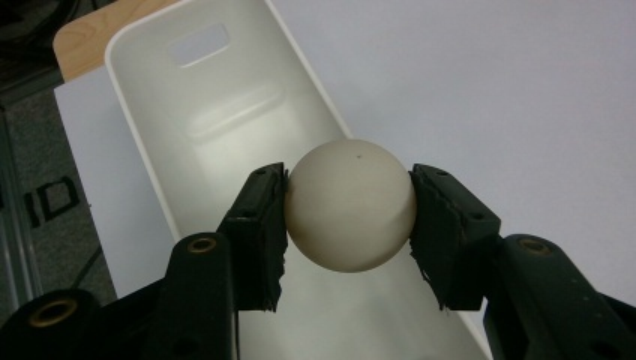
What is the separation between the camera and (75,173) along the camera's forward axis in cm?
103.8

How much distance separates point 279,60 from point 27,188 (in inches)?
48.07

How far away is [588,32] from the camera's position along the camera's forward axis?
0.890 ft

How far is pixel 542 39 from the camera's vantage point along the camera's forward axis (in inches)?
10.73

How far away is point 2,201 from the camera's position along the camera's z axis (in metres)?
1.038

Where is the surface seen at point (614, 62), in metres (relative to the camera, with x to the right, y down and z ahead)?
(0.239, -0.095, 0.261)

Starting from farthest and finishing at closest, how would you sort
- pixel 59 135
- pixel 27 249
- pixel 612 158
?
pixel 59 135 → pixel 27 249 → pixel 612 158

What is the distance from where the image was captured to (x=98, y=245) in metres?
0.962

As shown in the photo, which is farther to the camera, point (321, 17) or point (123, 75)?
point (321, 17)

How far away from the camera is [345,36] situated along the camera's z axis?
0.288 m

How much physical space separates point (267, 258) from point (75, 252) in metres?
1.154

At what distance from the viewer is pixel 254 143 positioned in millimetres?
261

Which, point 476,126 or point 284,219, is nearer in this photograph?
point 284,219

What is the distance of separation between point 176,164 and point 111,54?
0.282 feet

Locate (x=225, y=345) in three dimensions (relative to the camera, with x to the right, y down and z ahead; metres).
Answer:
(-0.014, 0.024, 0.048)

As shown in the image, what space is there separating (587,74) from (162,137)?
1.085ft

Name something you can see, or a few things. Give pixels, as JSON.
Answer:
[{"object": "cream ball", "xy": [353, 204]}]

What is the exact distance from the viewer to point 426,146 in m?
0.251
